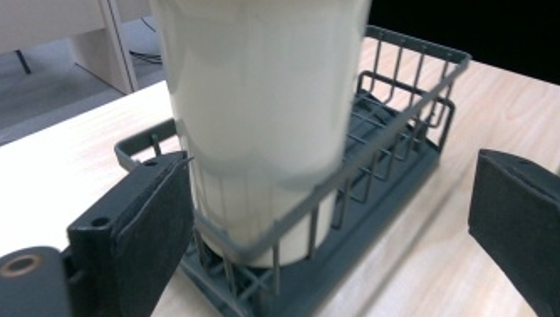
(1) Let me know whether the cup at 262,59 is farther from the camera than 5 cm. True or false?
Solution: true
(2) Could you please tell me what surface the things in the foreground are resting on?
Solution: A light wooden tabletop
(3) Looking at this photo, would you say the point at 227,190 is nearer to the camera than the point at 61,210? True or false?
Solution: true
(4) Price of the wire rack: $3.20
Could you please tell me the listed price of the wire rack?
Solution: $3.20
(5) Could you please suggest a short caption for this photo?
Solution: White container in a dark wire rack
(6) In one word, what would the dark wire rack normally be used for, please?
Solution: Storage
